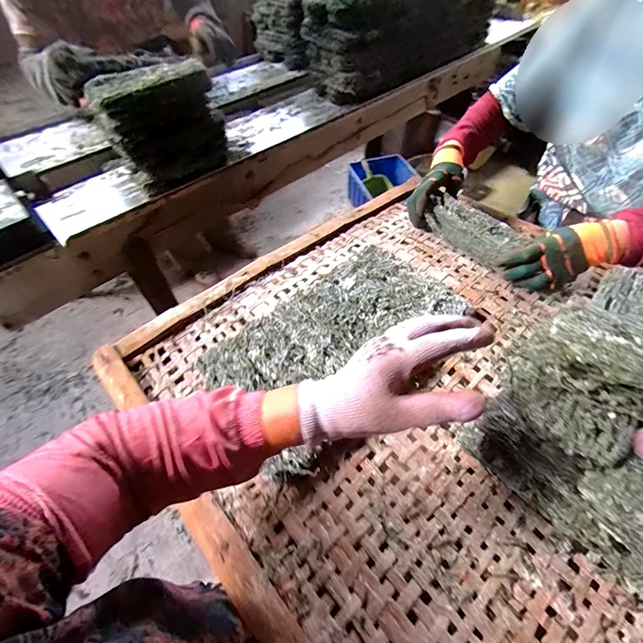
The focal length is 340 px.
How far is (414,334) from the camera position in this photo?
0.269 meters

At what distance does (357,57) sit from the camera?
3.281 ft

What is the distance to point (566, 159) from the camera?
65.1 centimetres

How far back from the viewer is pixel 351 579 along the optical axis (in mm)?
344

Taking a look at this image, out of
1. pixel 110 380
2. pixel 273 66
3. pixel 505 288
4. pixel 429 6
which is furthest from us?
pixel 273 66

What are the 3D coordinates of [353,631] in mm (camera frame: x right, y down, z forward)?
(30, 297, 323)

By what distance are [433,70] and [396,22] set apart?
306 mm

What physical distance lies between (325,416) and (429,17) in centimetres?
133.9

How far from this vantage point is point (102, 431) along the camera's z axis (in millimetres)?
267

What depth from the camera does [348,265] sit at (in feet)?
1.929

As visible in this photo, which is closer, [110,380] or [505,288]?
[110,380]

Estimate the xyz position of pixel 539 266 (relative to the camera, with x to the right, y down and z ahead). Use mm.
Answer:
(335, -85, 518)

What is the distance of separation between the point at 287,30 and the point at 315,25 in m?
0.260

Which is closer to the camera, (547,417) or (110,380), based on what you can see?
(547,417)

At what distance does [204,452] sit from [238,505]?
15.6 cm

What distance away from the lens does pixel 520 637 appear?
0.315 meters

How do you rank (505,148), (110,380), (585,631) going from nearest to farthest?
(585,631) → (110,380) → (505,148)

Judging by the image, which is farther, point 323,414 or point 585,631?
point 585,631

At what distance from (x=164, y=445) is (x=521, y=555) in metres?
0.371

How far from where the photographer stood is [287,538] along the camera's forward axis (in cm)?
36.4

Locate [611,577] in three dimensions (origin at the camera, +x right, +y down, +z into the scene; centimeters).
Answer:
(29.1, 25.7, 33.9)

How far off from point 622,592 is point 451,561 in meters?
0.163

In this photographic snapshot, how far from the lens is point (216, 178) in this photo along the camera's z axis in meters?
0.850
